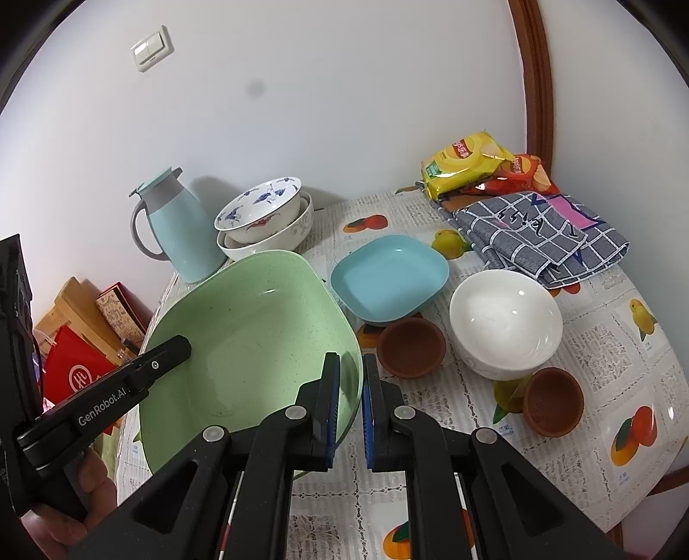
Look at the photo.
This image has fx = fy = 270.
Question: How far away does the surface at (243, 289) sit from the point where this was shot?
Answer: 6.9 inches

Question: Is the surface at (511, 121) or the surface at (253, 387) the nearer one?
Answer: the surface at (253, 387)

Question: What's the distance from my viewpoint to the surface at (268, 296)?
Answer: 6.8 inches

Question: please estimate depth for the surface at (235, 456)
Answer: 2.4 inches

